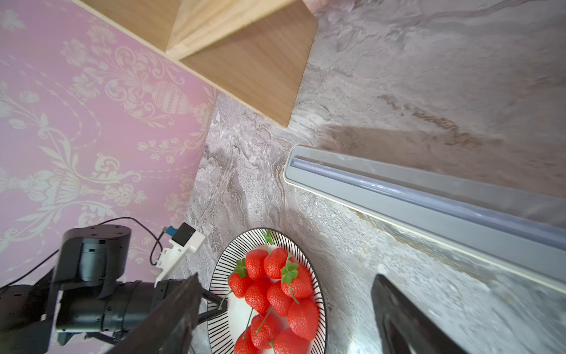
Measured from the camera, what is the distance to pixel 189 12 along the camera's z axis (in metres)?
0.196

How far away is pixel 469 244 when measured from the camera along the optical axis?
0.463 feet

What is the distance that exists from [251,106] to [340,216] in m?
0.208

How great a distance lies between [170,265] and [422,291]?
33.6cm

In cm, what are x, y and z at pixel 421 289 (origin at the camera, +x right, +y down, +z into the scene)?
(14.0, 11.0, 20.1)

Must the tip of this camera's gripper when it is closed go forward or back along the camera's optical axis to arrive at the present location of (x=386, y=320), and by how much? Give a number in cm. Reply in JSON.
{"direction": "back", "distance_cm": 1.7}

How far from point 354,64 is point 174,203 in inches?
23.87

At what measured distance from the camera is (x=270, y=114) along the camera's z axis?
349 mm

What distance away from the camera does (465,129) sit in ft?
0.672

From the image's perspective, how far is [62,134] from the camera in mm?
439

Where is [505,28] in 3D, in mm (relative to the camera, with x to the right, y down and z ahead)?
(226, -137, 200)

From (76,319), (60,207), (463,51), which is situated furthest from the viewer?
(60,207)

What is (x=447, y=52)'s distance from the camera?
230 millimetres

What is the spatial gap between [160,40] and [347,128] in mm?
257

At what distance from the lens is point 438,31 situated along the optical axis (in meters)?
0.241

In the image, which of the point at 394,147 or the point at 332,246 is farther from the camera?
the point at 332,246

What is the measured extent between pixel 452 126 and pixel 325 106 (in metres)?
0.171

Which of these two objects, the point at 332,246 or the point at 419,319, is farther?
the point at 332,246

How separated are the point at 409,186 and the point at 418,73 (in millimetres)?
156

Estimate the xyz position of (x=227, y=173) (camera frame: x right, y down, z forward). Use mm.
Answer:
(-137, -2, 489)

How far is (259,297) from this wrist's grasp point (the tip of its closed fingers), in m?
0.216

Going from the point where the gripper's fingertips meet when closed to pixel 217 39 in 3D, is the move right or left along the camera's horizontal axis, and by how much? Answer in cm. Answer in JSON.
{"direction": "left", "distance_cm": 5.6}

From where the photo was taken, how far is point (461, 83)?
215 millimetres

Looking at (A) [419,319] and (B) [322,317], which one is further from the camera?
(B) [322,317]

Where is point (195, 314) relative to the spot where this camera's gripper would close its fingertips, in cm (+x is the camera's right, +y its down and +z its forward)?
(-4.2, 1.1, -0.3)

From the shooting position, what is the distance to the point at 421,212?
162mm

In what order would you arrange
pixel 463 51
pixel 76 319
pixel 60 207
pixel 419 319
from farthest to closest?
pixel 60 207 → pixel 76 319 → pixel 463 51 → pixel 419 319
